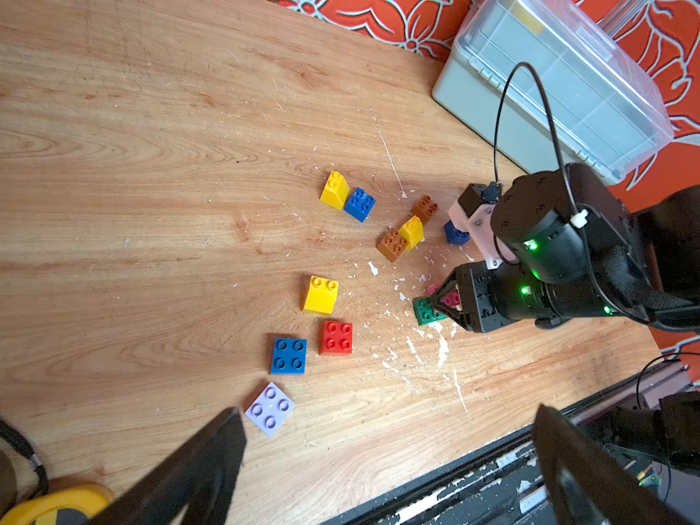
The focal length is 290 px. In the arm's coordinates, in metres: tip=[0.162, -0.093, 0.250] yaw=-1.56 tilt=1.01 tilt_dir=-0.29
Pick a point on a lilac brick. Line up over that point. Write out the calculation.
Lilac brick: at (270, 409)
Spot straight below the gripper: (285, 418)
Gap right in the image ≈ -0.014 m
Gap up in the image ≈ 0.006 m
Image right, in the arm's axes = (cos(yaw), sin(yaw)) = (cos(-1.56), sin(-1.56)) = (0.011, -1.000)
Image up, in the arm's axes = (-sin(yaw), cos(yaw)) = (1.000, 0.011)
Move = gap right × image right + gap up × image up = -0.014 × (0.011, -1.000) + 0.006 × (1.000, 0.011) = (0.006, 0.014) m
Target = tip + move = (0.162, -0.093) + (0.006, 0.014) = (0.168, -0.079) m
Distance to move = √(0.006² + 0.014²) = 0.015 m
Lined up before moving (within 0.02 m)? 0.015 < 0.02, so yes
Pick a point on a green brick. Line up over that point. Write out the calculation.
Green brick: at (423, 313)
Spot straight below the gripper: (285, 418)
Gap right in the image ≈ 0.163 m
Gap up in the image ≈ 0.116 m
Image right, in the arm's axes = (cos(yaw), sin(yaw)) = (cos(-1.56), sin(-1.56)) = (0.011, -1.000)
Image up, in the arm's axes = (-sin(yaw), cos(yaw)) = (1.000, 0.011)
Move = gap right × image right + gap up × image up = 0.163 × (0.011, -1.000) + 0.116 × (1.000, 0.011) = (0.118, -0.162) m
Target = tip + move = (0.162, -0.093) + (0.118, -0.162) = (0.280, -0.255) m
Distance to move = √(0.118² + (-0.162)²) = 0.200 m
Lined up before moving (within 0.02 m)? 0.200 ≥ 0.02, so no
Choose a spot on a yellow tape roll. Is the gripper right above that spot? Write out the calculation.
Yellow tape roll: at (52, 504)
Spot straight below the gripper: (285, 418)
Gap right in the image ≈ -0.143 m
Gap up in the image ≈ -0.047 m
Image right, in the arm's axes = (cos(yaw), sin(yaw)) = (cos(-1.56), sin(-1.56)) = (0.011, -1.000)
Image up, in the arm's axes = (-sin(yaw), cos(yaw)) = (1.000, 0.011)
Move = gap right × image right + gap up × image up = -0.143 × (0.011, -1.000) + (-0.047) × (1.000, 0.011) = (-0.049, 0.142) m
Target = tip + move = (0.162, -0.093) + (-0.049, 0.142) = (0.113, 0.049) m
Distance to move = √((-0.049)² + 0.142²) = 0.150 m
Lined up (within 0.02 m)? 0.150 ≥ 0.02, so no
